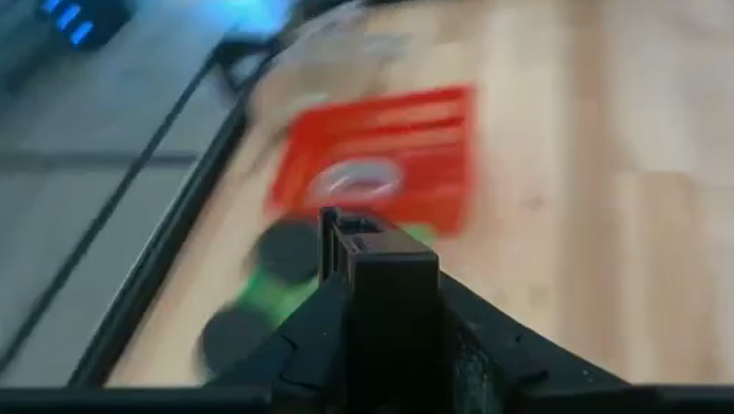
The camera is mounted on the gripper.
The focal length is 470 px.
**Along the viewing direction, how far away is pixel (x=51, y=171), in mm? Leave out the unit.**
2265

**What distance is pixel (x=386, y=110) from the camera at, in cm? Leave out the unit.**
39.5

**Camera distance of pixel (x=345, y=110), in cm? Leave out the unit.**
40.2

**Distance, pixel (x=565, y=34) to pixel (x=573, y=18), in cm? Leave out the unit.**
2.8

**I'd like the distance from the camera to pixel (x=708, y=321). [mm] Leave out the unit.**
270

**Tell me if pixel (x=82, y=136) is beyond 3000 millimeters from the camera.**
no

